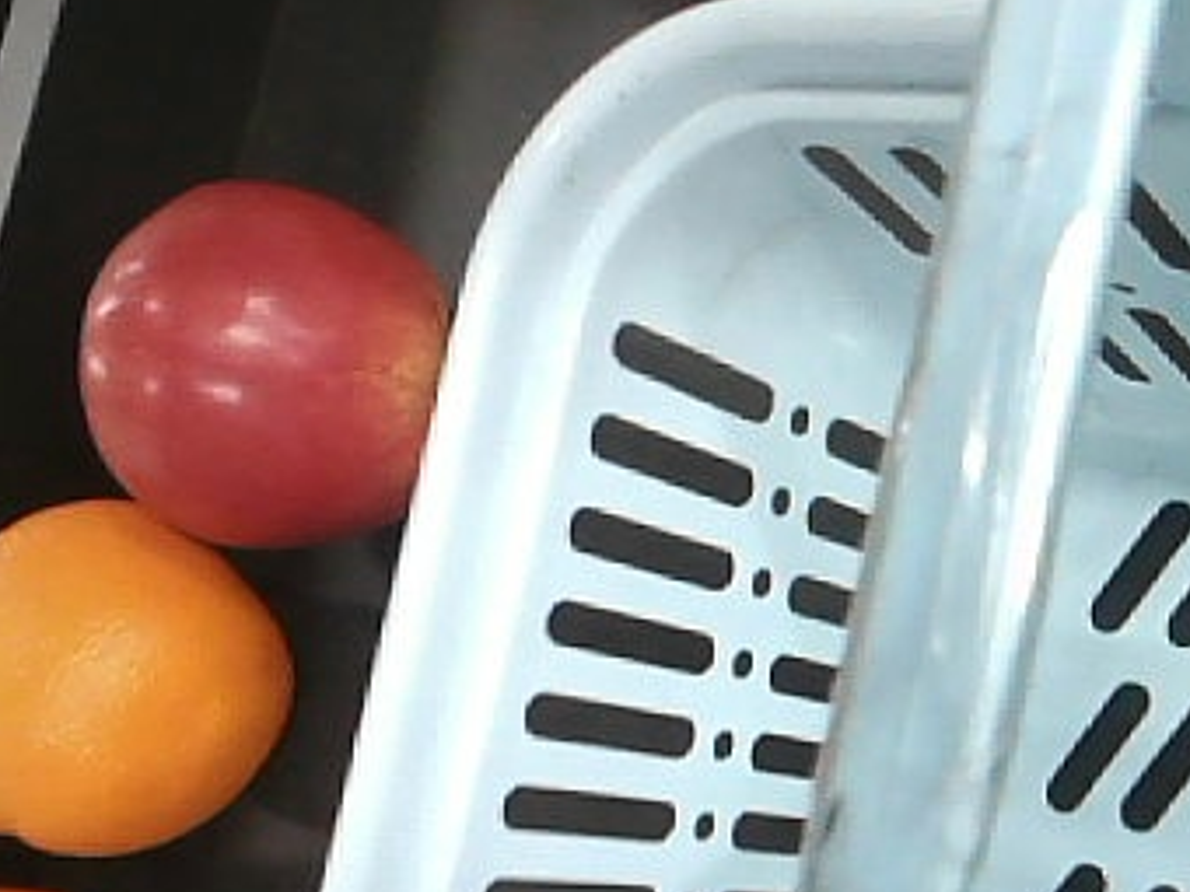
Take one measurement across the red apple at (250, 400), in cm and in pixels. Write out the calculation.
Actual span ≈ 9.5 cm
Edges: (222, 542), (293, 185)
Apparent span = √((293 - 222)² + (542 - 185)²) = 364 px
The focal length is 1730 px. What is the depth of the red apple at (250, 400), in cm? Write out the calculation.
Distance from the camera = focal length · actual span / apparent span = 1730 · 9.5 / 364 = 45.2 cm
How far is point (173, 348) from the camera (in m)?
0.43
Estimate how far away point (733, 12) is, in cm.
26.3
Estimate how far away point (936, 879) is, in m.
0.12
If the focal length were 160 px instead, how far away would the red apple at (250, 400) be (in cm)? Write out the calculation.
Distance from the camera = focal length · actual span / apparent span = 160 · 9.5 / 364 = 4.2 cm
